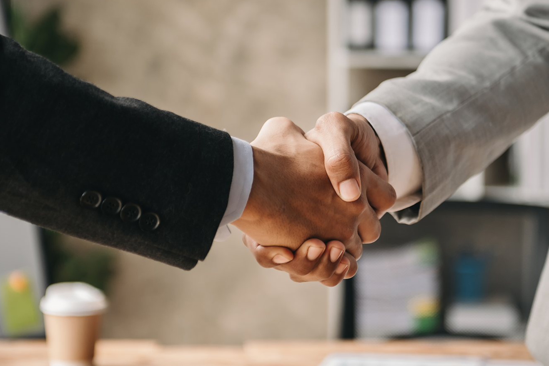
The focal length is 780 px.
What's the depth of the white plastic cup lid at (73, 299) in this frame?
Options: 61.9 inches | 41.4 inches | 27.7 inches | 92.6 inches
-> 41.4 inches
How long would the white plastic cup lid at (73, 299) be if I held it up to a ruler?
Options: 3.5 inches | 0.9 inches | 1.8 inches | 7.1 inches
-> 3.5 inches
